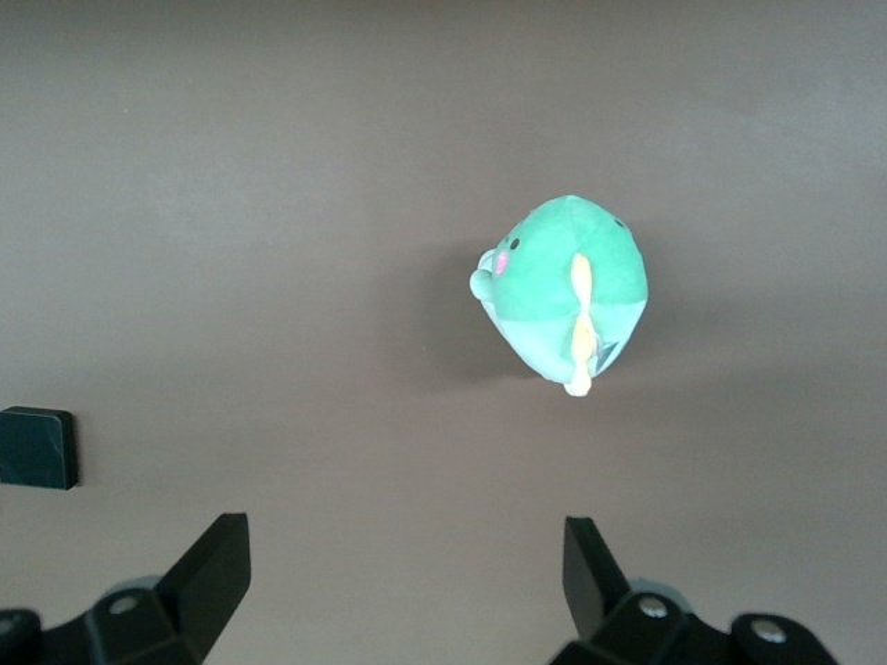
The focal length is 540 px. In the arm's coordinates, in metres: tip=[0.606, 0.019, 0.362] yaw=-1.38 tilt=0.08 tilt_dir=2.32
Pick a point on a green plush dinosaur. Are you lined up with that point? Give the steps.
Green plush dinosaur: at (561, 284)
Going straight down, the gripper lands at: (456, 337)
Offset right in the image: about 0.072 m
Offset up in the image: about 0.062 m
Image right, in the arm's axes = (cos(yaw), sin(yaw)) = (cos(-1.38), sin(-1.38)) = (0.190, -0.982)
Image up, in the arm's axes = (-sin(yaw), cos(yaw)) = (0.982, 0.190)
Move = offset right * image right + offset up * image up = 0.072 * (0.190, -0.982) + 0.062 * (0.982, 0.190) = (0.075, -0.059) m
New position = tip + move = (0.606, 0.019) + (0.075, -0.059) = (0.681, -0.040) m
Length of the move = sqrt(0.075^2 + (-0.059)^2) = 0.095 m
Lined up (within 0.02 m)? 0.095 >= 0.02, so no
